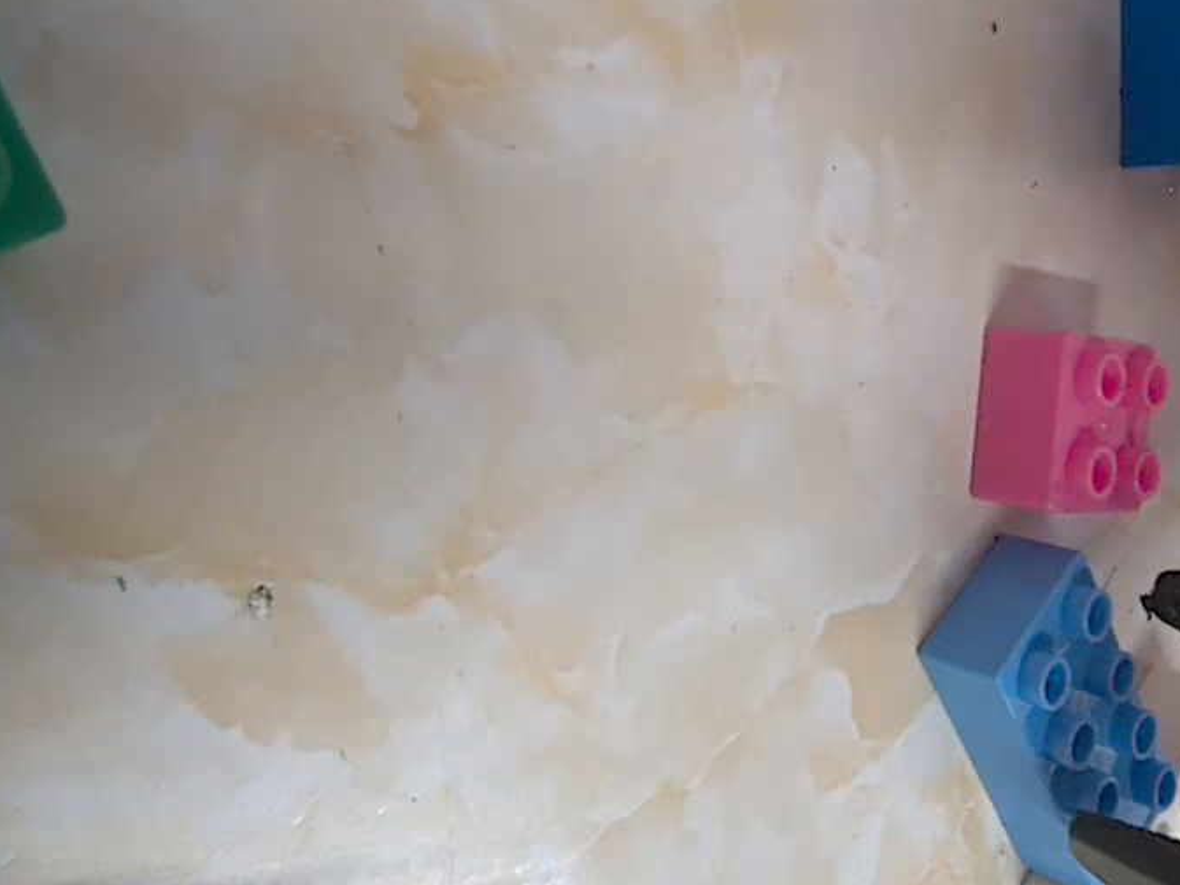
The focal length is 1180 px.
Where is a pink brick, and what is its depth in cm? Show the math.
Location: (1073, 396)
Edges: (979, 414), (1148, 429)
Span in the image = √((1148 - 979)² + (429 - 414)²) = 170 px
Actual span ≈ 3.4 cm
Distance from the camera = focal length · actual span / span in the image = 1180 · 3.4 / 170 = 23.6 cm
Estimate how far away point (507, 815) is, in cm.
16.3
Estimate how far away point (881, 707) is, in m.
0.215
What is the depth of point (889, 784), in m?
0.217
